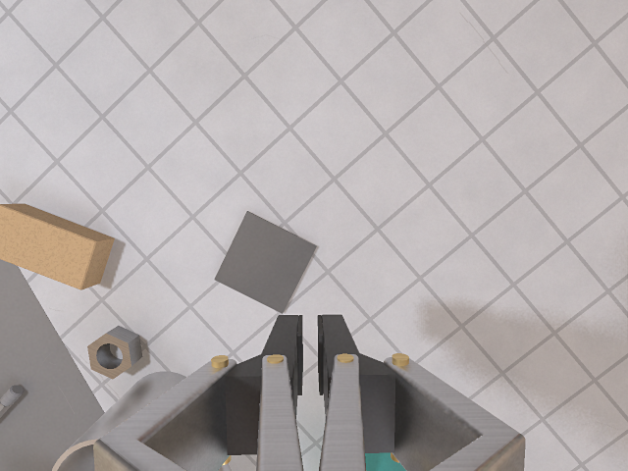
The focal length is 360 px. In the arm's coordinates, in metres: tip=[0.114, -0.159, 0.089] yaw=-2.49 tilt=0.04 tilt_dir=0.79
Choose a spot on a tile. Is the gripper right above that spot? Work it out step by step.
Tile: pixel (265, 262)
Where the gripper would land: (317, 273)
Gap right in the picture: about -0.040 m
Gap up in the picture: about 0.009 m
Picture right, in the arm's axes = (cos(yaw), sin(yaw)) = (cos(-2.49), sin(-2.49)) = (-0.795, -0.606)
Picture up, in the arm's axes = (-sin(yaw), cos(yaw)) = (0.606, -0.795)
Move = gap right * picture right + gap up * picture up = -0.040 * (-0.795, -0.606) + 0.009 * (0.606, -0.795) = (0.037, 0.017) m
Goal = tip + move = (0.114, -0.159) + (0.037, 0.017) = (0.151, -0.142) m
Distance to move = sqrt(0.037^2 + 0.017^2) = 0.041 m
Lined up (within 0.02 m)? 0.041 >= 0.02, so no
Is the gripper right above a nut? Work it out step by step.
Nut: pixel (106, 357)
Where the gripper would land: (317, 273)
Gap right in the picture: about -0.168 m
Gap up in the picture: about -0.067 m
Picture right, in the arm's axes = (cos(yaw), sin(yaw)) = (cos(-2.49), sin(-2.49)) = (-0.795, -0.606)
Picture up, in the arm's axes = (-sin(yaw), cos(yaw)) = (0.606, -0.795)
Move = gap right * picture right + gap up * picture up = -0.168 * (-0.795, -0.606) + (-0.067) * (0.606, -0.795) = (0.093, 0.155) m
Goal = tip + move = (0.114, -0.159) + (0.093, 0.155) = (0.207, -0.004) m
Distance to move = sqrt(0.093^2 + 0.155^2) = 0.181 m
Lined up (within 0.02 m)? 0.181 >= 0.02, so no
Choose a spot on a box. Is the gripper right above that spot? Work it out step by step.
Box: pixel (53, 245)
Where the gripper would land: (317, 273)
Gap right in the picture: about -0.191 m
Gap up in the picture: about 0.025 m
Picture right, in the arm's axes = (cos(yaw), sin(yaw)) = (cos(-2.49), sin(-2.49)) = (-0.795, -0.606)
Picture up, in the arm's axes = (-sin(yaw), cos(yaw)) = (0.606, -0.795)
Move = gap right * picture right + gap up * picture up = -0.191 * (-0.795, -0.606) + 0.025 * (0.606, -0.795) = (0.167, 0.096) m
Goal = tip + move = (0.114, -0.159) + (0.167, 0.096) = (0.281, -0.063) m
Distance to move = sqrt(0.167^2 + 0.096^2) = 0.193 m
Lined up (within 0.02 m)? 0.193 >= 0.02, so no
